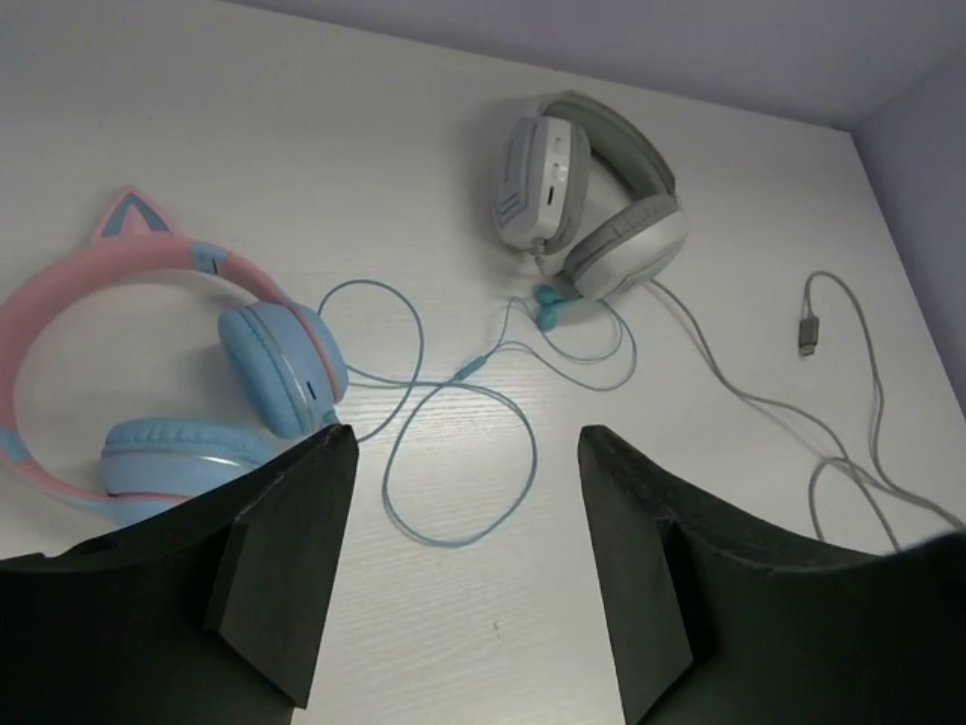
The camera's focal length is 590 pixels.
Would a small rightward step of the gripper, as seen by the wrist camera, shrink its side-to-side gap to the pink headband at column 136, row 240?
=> no
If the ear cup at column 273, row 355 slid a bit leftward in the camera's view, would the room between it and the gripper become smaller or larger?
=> larger
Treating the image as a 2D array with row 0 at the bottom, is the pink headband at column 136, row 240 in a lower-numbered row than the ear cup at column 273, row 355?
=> no
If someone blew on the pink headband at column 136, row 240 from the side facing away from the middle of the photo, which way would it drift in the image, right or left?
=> right
